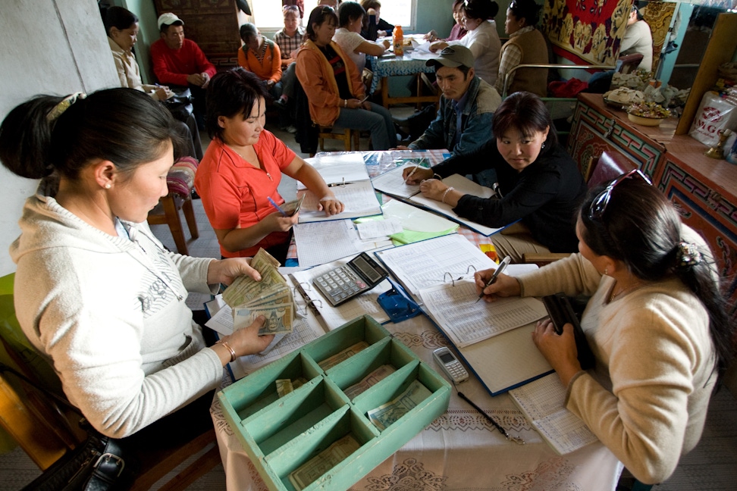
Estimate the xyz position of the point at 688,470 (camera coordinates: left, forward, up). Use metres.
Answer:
(-1.26, 1.63, -0.88)

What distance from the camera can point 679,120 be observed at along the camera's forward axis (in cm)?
242

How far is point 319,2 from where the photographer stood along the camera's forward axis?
5254 millimetres

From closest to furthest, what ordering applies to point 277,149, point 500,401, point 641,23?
point 500,401
point 277,149
point 641,23

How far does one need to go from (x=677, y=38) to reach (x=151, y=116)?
3.52 metres

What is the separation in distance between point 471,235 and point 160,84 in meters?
4.52

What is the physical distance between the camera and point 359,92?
3764mm

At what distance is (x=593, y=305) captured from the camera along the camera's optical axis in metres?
1.12

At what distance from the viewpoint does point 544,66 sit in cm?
322

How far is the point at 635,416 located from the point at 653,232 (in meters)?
0.36

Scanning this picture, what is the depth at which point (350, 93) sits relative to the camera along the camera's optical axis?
147 inches

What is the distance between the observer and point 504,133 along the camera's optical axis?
1732 mm

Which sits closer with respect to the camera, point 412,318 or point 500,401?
point 500,401

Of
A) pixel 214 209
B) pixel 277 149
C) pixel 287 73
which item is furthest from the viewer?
pixel 287 73

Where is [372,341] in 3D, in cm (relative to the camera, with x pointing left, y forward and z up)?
(-1, 108, -25)

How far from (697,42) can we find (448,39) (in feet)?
10.6

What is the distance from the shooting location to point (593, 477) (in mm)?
938

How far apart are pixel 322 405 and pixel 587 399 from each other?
22.8 inches

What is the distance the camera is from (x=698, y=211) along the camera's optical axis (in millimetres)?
2055

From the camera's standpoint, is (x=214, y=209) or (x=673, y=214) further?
(x=214, y=209)

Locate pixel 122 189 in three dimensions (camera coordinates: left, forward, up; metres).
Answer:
(0.55, 0.93, 0.12)

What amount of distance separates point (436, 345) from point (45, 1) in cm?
272

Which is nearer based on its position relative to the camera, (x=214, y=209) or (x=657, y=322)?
(x=657, y=322)
